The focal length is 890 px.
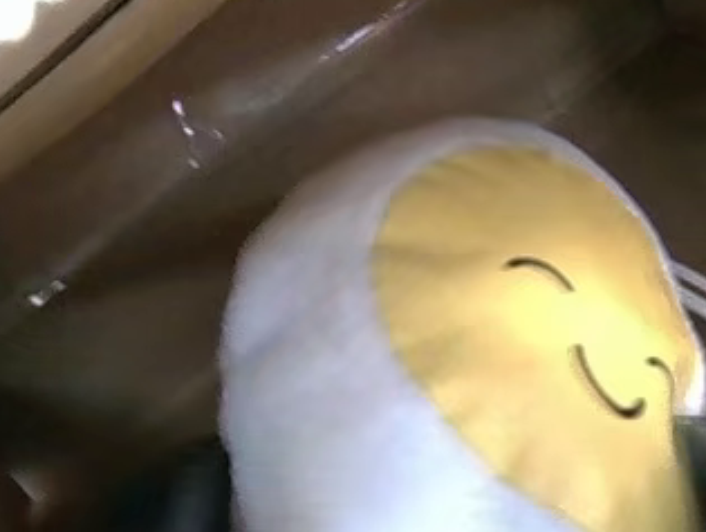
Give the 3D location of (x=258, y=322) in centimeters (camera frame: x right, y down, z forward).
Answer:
(-1.0, 0.6, 9.3)

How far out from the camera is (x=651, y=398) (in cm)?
8.9

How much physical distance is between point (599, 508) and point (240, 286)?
4.7cm

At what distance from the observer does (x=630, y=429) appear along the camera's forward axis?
0.277ft

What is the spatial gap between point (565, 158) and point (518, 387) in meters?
0.042

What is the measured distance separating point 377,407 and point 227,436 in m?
0.021

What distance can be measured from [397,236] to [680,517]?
4.0 cm

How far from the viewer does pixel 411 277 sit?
8.6 centimetres

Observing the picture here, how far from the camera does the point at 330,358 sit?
0.274 feet

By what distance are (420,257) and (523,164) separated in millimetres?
25

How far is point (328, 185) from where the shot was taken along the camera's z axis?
10.0 cm

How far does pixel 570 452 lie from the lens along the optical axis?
3.08 inches

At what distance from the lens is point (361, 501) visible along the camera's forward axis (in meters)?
0.077

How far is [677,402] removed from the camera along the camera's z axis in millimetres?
95

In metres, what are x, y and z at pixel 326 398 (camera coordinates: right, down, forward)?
(-0.002, 0.012, 0.082)

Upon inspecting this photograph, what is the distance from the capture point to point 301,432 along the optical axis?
0.271ft

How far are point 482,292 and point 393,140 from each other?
0.088 feet

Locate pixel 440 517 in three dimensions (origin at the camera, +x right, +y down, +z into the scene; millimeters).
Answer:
(8, 22, 74)
